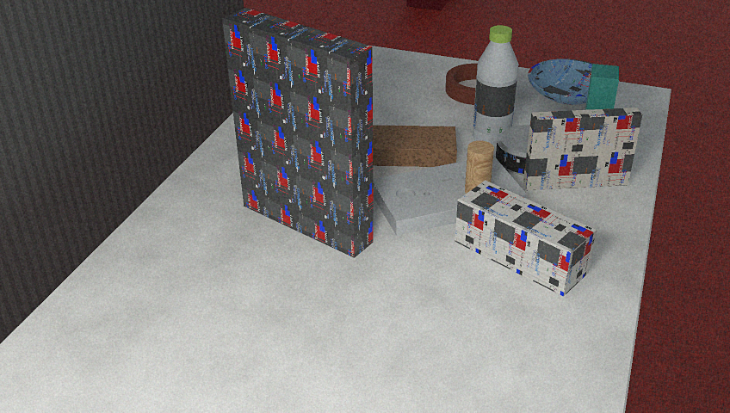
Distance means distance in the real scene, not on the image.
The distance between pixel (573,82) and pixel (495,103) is 9 inches.
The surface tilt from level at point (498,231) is 90°.
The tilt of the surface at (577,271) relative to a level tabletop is 90°.
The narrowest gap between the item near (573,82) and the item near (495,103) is 3 inches.
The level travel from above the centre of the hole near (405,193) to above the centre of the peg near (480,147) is 4 inches.
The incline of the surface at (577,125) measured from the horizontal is 90°.
